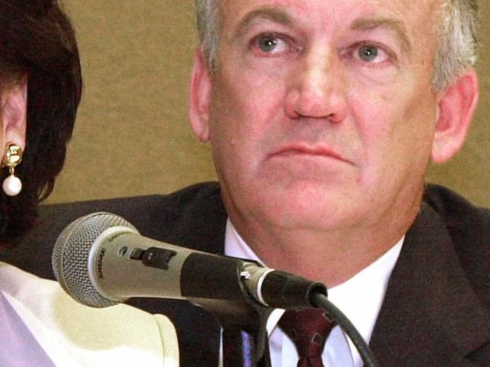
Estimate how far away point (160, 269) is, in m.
3.543
